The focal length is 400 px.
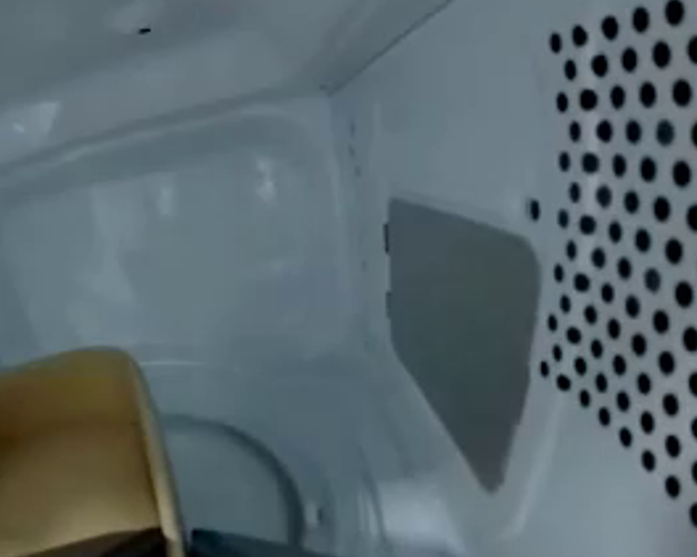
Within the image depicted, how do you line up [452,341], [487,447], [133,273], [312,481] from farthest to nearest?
[133,273]
[312,481]
[452,341]
[487,447]

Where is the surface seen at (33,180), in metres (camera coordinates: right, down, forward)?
(-0.194, -0.073, 0.202)

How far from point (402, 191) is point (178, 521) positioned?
0.14 meters

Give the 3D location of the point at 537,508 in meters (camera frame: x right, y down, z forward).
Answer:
(0.046, 0.049, 0.085)

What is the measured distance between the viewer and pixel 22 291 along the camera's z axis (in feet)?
0.71

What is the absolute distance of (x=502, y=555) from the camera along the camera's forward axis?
0.10 meters

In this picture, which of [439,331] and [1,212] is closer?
[439,331]

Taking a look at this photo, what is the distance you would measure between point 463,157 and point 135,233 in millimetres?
198

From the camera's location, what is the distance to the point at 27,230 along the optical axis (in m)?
0.21

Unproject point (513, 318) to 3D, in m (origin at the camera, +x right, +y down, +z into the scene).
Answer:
(0.039, 0.008, 0.097)

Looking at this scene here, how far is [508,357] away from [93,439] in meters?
0.16

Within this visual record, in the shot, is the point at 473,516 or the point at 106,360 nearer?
the point at 473,516

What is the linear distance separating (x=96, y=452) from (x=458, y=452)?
0.14 m

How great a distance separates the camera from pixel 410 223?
161 millimetres

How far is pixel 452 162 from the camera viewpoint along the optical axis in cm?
12.1

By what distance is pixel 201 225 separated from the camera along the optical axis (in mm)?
237

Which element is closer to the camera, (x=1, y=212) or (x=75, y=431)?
(x=75, y=431)

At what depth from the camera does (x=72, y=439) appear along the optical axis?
0.442 feet

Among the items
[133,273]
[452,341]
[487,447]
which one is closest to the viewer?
[487,447]

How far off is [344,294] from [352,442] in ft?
0.32

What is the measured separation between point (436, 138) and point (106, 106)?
17.5 centimetres

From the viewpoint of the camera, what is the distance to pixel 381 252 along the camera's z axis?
206mm

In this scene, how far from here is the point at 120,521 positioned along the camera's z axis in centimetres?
11.3
